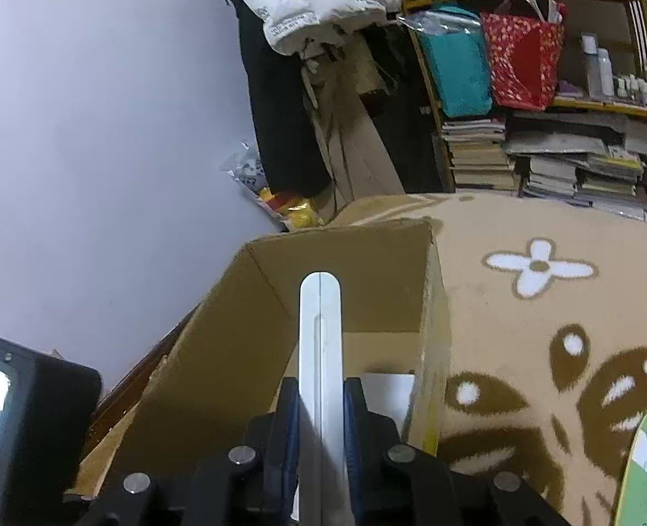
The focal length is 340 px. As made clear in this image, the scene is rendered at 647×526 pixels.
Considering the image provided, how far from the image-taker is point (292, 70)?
0.865 meters

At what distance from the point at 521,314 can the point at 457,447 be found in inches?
4.87

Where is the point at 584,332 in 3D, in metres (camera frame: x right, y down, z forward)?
(0.204, 0.048, 0.208)

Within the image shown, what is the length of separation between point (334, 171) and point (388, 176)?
0.168 metres

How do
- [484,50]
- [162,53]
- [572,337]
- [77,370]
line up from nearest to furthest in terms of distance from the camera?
1. [77,370]
2. [572,337]
3. [484,50]
4. [162,53]

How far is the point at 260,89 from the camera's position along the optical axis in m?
0.911

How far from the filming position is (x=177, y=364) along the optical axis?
7.39 inches

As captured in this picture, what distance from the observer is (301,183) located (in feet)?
3.408

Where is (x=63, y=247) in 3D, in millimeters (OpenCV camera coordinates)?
(-748, -67, 791)

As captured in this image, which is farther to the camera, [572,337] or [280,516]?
[572,337]

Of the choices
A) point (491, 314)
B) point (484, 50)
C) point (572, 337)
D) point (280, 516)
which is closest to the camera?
point (280, 516)

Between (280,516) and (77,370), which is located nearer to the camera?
(280,516)

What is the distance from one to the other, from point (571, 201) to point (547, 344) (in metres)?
0.865

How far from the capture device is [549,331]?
0.731 feet

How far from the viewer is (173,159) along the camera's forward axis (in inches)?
38.88

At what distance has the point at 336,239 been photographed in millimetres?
235

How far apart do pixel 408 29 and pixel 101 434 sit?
155.4 centimetres

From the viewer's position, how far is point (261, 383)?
25.7 centimetres

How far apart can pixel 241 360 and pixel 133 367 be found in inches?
38.55

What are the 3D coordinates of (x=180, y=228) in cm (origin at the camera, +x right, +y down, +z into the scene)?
(-46.2, -11.8, 104.9)

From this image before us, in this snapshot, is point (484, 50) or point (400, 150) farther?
point (400, 150)

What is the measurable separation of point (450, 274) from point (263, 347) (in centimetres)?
18.8

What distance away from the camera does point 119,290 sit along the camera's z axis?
93.3cm
